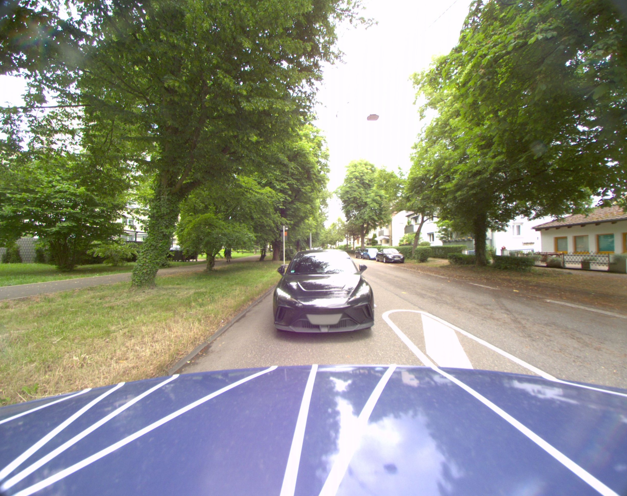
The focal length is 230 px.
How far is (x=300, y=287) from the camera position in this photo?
4.28 meters

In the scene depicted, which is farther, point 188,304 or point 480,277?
point 480,277

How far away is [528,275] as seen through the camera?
35.5 ft

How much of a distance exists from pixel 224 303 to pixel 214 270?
977 cm

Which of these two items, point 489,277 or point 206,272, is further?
point 206,272

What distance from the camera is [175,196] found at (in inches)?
253

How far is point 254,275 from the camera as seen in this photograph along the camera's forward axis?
12673 millimetres

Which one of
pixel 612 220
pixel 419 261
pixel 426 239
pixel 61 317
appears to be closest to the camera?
pixel 61 317

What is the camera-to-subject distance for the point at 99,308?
5628 mm

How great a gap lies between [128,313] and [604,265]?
1965 cm

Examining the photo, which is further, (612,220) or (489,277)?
(612,220)

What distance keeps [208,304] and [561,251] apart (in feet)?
73.3

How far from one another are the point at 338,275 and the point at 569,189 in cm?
1194

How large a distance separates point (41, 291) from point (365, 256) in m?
26.2

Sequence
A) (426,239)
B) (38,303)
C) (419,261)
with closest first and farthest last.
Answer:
1. (38,303)
2. (419,261)
3. (426,239)

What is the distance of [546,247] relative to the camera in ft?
55.1

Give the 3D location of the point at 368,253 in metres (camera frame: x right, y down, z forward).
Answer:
(6.71, 0.63, 27.96)

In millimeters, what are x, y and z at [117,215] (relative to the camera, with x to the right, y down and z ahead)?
(-12247, -2020, 14624)

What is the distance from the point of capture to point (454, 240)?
27.7 metres

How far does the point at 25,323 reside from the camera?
440 cm

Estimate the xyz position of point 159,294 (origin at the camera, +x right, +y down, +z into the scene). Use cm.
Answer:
(-454, 136, 689)

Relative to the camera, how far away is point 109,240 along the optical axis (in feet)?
49.7

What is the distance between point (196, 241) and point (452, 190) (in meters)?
11.6
